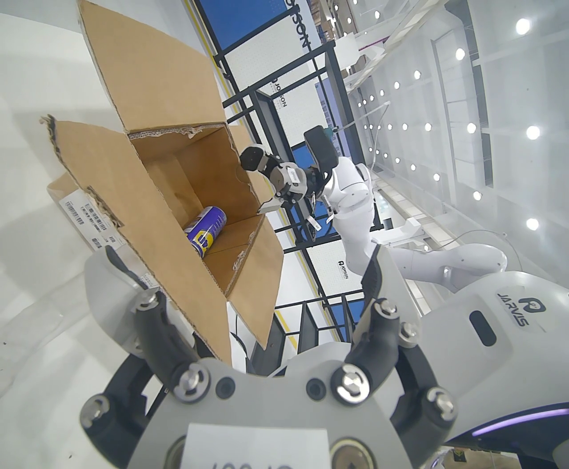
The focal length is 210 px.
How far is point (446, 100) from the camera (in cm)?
377.9
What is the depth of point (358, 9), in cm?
356.8
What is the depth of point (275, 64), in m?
2.560
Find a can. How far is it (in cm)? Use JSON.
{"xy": [208, 224], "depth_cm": 46.0}
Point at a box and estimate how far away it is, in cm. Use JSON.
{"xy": [146, 66], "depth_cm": 24.1}
